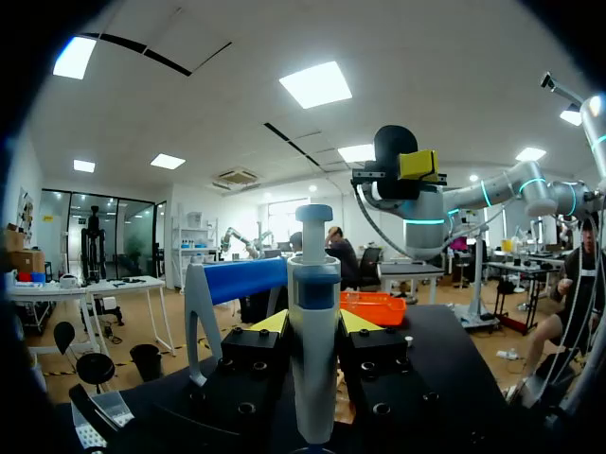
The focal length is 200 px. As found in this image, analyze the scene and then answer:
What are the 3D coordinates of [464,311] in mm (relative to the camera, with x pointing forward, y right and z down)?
(1948, 1984, 982)

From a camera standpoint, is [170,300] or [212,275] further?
[170,300]

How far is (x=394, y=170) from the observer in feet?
0.781

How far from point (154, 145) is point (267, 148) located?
6.428 ft

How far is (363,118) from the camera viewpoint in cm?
225.0

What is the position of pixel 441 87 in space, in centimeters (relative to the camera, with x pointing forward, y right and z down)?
(135.7, 137.6, -160.1)

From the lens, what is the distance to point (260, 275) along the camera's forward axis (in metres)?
0.418

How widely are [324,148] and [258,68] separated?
76.07 inches

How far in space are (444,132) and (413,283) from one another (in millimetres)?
2476

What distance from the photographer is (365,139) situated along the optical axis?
9.186 feet

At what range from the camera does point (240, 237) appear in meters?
2.943

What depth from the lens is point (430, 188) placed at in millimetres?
242

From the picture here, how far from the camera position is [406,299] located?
7.741 ft

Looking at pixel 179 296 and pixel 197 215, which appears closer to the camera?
pixel 179 296

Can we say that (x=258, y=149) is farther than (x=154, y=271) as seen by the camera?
No

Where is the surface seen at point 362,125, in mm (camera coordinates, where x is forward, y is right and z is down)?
(2402, 676, -1535)

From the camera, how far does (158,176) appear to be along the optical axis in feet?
11.174

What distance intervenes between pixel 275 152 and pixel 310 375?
11.570 feet

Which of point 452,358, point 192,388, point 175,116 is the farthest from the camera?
point 175,116

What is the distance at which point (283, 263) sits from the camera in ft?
1.698

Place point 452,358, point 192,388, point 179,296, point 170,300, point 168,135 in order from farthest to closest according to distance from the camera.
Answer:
point 179,296 → point 170,300 → point 168,135 → point 452,358 → point 192,388

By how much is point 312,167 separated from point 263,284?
3896mm

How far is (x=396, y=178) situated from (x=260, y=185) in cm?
497.1
